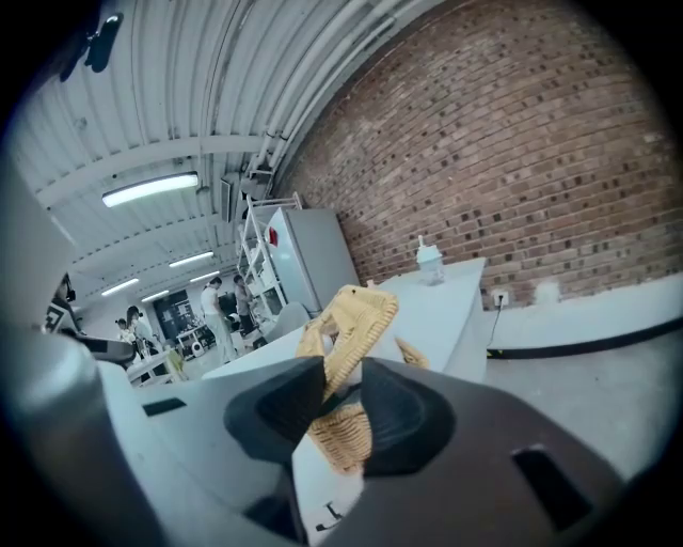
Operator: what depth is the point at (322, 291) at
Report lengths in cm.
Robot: 124.8
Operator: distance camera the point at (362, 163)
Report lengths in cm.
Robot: 117.6
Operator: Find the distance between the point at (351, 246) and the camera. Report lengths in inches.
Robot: 61.3
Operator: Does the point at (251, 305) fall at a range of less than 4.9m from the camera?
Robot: yep
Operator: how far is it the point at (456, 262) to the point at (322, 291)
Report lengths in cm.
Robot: 97.2
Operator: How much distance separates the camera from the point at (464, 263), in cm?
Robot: 72.0
